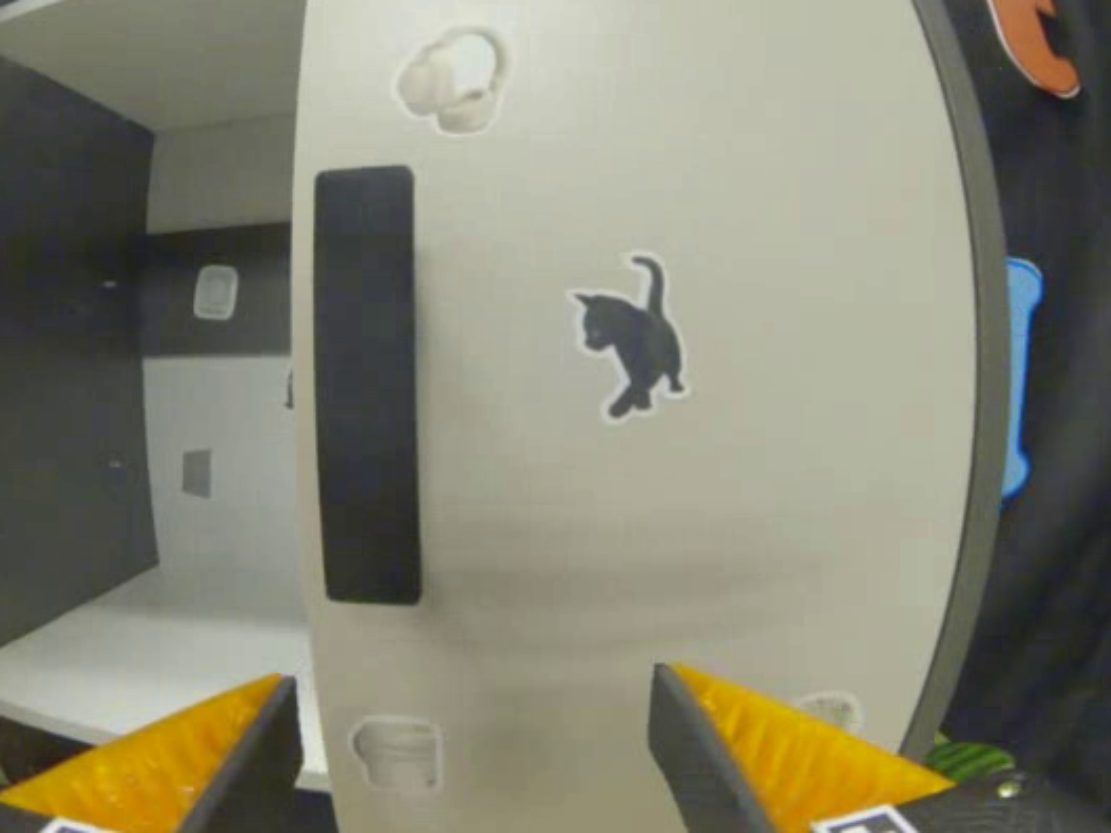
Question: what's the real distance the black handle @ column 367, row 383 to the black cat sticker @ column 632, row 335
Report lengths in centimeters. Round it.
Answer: Straight line: 9 cm.

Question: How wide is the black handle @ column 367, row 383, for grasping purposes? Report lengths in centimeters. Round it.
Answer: Just about 3 cm.

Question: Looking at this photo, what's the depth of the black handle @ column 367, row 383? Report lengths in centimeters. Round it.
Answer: Estimated at 19 cm.

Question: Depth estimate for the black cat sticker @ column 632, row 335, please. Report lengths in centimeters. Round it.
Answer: I'd say 21 cm.

